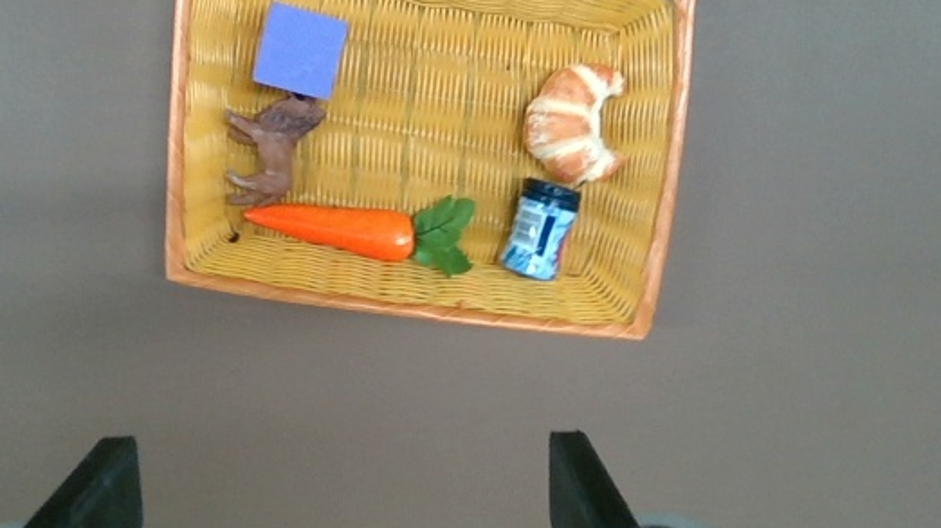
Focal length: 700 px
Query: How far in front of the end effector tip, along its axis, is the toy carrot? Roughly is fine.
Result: about 416 mm
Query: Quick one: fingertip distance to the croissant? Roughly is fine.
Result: about 434 mm
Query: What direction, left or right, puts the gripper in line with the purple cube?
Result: left
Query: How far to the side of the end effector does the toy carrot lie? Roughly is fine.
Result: 3 mm right
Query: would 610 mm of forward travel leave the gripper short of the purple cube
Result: no
